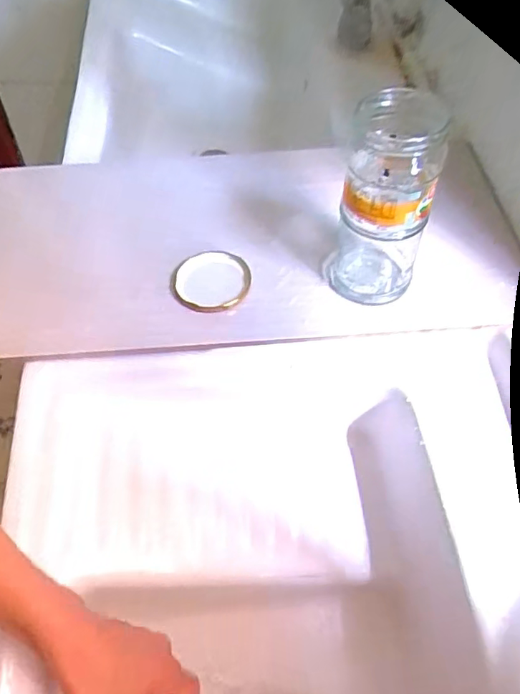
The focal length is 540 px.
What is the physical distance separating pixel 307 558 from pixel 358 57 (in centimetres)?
73.1

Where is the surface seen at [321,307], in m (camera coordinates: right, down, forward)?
(0.060, -0.039, 0.536)

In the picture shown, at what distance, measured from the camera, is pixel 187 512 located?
51.2 cm

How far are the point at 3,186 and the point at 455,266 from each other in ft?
1.87

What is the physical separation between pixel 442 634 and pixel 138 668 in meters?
0.32

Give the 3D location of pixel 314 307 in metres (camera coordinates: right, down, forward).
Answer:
(0.054, -0.039, 0.538)

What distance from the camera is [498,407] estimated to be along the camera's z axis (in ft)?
1.87

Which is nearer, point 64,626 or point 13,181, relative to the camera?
point 64,626

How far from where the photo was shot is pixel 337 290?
0.55m

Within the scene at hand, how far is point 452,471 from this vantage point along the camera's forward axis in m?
0.59

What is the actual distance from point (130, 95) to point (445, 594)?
1103 mm

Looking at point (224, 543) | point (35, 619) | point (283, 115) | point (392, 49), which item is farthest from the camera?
point (283, 115)

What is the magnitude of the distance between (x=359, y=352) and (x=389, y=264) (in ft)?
0.32

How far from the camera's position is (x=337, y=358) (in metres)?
0.55

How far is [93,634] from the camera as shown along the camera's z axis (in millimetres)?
382

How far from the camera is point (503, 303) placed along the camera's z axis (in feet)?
1.78

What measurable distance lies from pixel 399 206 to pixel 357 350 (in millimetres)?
155

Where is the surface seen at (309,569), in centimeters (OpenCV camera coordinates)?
(4.9, 21.9, 53.5)

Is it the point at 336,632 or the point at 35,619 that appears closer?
the point at 35,619

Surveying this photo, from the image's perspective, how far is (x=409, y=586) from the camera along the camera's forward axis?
569 millimetres

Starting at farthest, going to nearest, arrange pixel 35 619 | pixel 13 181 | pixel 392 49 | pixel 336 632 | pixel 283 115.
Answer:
pixel 283 115 > pixel 392 49 > pixel 13 181 > pixel 336 632 > pixel 35 619

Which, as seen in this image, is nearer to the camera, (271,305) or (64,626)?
(64,626)

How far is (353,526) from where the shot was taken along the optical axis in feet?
1.82
